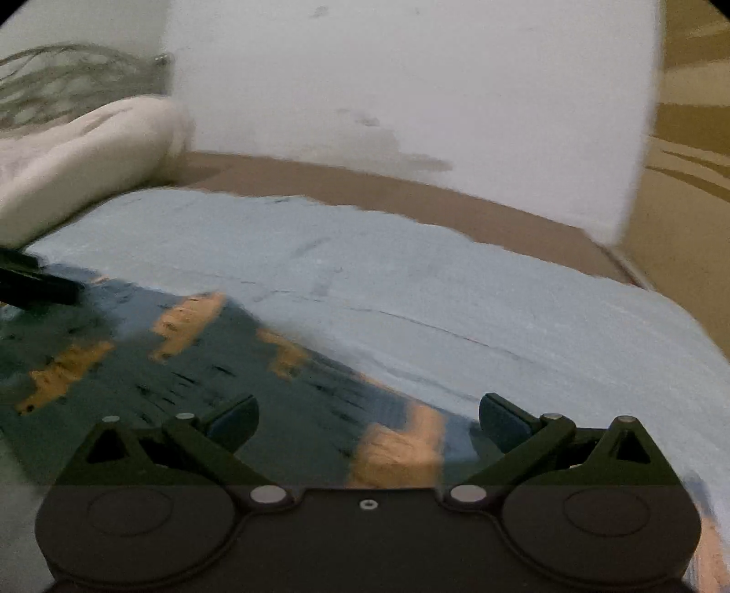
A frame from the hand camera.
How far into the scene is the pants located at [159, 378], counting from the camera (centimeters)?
19.1 cm
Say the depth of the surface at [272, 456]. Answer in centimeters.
15.9 cm
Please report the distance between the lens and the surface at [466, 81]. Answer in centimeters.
101.3 cm
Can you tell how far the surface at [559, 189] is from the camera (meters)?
1.099 m
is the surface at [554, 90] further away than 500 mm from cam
yes
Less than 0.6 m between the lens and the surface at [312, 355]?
yes
